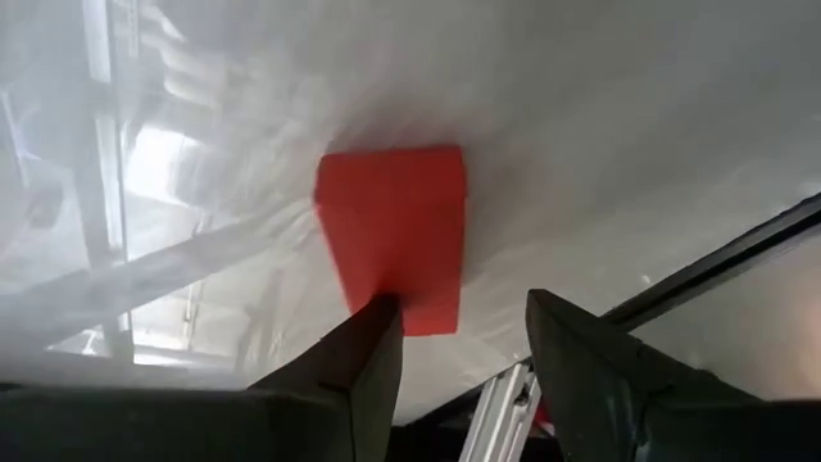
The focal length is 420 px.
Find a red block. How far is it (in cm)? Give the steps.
Location: (389, 194)
Edges: (330, 247), (462, 239)
Span in pixels = √((462 − 330)² + (247 − 239)²) = 132 px
True span ≈ 2.8 cm
Distance = focal length × true span / span in pixels = 420 × 2.8 / 132 = 8.9 cm
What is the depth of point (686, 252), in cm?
13.0
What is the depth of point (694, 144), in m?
0.096
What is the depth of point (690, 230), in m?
0.121
